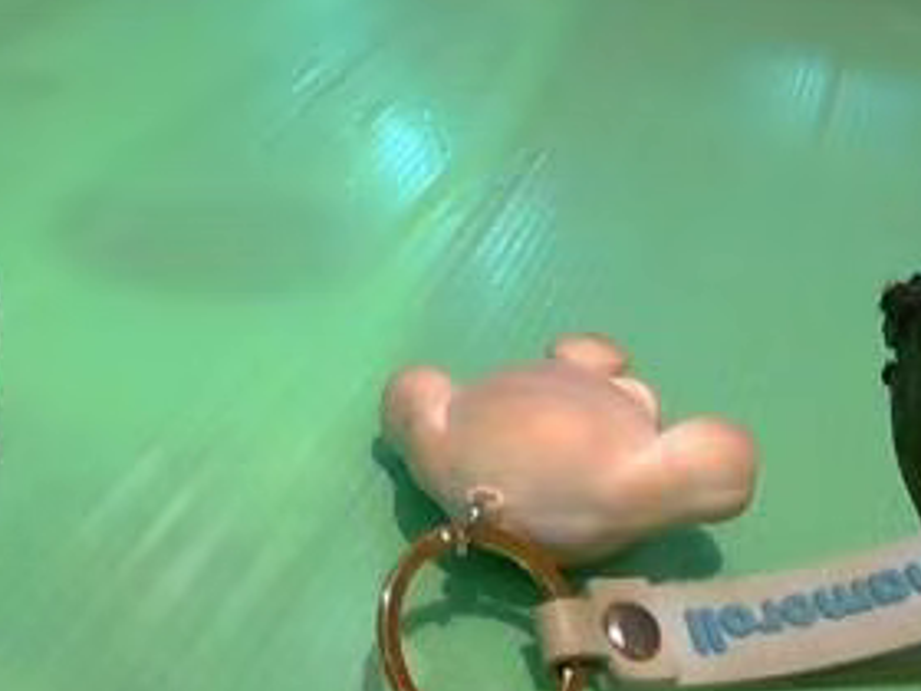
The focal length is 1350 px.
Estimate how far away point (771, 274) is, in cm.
28.3
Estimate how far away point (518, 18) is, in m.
0.409
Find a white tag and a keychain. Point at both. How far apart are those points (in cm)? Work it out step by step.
White tag: pixel (876, 603), depth ≈ 18.4 cm
Keychain: pixel (554, 465), depth ≈ 18.3 cm
Difference across the image ≈ 4.8 cm
Depth difference = 18.4 − 18.3 = 0.1 cm
Distance = √(difference across the image² + depth difference²) = √(4.8² + 0.1²) = 4.8 cm
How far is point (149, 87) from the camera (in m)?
0.344
